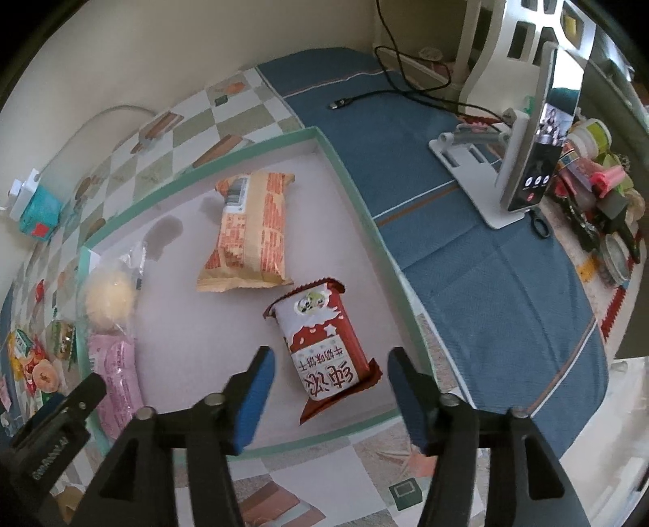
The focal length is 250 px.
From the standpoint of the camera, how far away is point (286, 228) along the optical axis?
190 millimetres

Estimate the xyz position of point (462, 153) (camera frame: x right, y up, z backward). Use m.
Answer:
(0.140, 0.139, -0.207)

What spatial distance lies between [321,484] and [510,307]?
20.0cm

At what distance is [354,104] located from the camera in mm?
238

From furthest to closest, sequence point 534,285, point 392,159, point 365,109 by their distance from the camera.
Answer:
point 365,109 → point 392,159 → point 534,285

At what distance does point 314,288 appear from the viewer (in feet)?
0.492

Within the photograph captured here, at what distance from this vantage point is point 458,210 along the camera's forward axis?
0.191 meters

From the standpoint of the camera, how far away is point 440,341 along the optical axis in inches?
6.38

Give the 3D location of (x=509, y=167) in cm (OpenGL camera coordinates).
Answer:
(14.0, 9.2, -13.9)

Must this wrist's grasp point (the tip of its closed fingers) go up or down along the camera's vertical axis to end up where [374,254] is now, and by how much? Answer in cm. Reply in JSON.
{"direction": "up", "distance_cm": 5.8}

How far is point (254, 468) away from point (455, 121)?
0.405 metres

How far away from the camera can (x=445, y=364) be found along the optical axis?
0.514 ft

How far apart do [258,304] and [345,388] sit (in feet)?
0.281

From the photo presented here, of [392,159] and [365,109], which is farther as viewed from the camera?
[365,109]

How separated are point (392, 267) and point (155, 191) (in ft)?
0.730

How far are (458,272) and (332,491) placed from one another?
0.623ft

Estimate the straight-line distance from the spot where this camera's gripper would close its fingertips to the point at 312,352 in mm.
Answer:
14

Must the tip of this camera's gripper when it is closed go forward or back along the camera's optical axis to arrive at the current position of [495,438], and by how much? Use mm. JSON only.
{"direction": "back", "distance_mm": 75}

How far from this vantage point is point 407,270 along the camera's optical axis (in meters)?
0.179

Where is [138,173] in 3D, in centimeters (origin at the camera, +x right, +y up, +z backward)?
(-25.5, 15.1, -23.7)

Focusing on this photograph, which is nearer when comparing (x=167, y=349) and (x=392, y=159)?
(x=167, y=349)

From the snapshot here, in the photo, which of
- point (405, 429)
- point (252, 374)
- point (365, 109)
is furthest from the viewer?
point (365, 109)

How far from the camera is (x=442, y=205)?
7.59 inches

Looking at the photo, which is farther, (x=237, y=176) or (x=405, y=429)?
(x=237, y=176)

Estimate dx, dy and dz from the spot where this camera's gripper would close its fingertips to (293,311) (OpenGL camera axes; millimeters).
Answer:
(-22, 21, -16)

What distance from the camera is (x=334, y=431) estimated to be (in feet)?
0.428

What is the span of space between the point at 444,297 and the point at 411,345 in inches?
1.89
